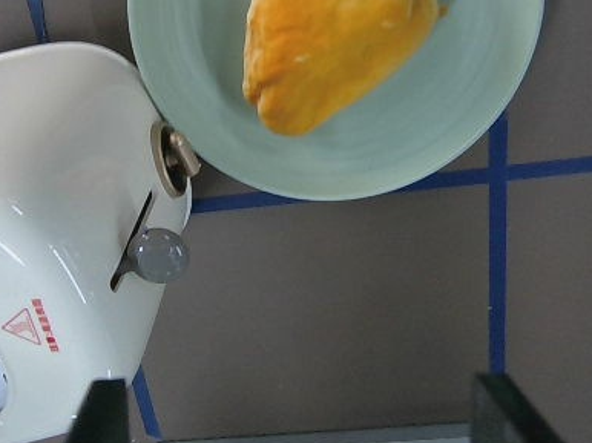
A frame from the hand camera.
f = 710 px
How big is the sideways gap from the hand to the toaster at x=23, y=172, and which way?
Left by 3.7 in
How far to go forward till I'm level with the toaster?
4.2 in
Camera frame question: should the TCP go up or down to point at the toaster?
Up
